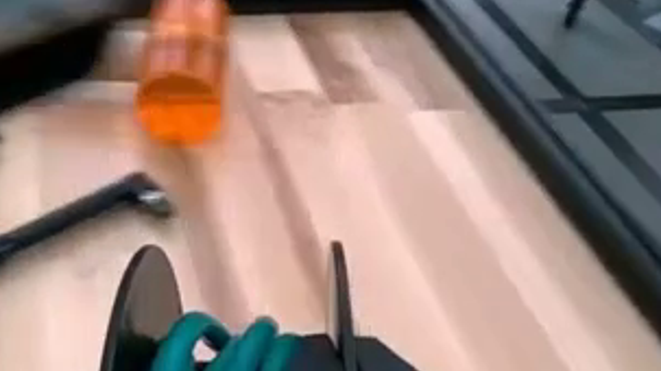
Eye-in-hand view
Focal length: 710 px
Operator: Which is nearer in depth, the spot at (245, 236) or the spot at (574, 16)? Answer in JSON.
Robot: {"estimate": "spot at (245, 236)"}
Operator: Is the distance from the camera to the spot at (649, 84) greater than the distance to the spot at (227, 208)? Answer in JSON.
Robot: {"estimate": true}
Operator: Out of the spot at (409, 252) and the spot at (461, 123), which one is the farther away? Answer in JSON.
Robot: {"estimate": "spot at (461, 123)"}
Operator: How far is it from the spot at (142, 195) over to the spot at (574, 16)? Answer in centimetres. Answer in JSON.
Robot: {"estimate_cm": 246.1}
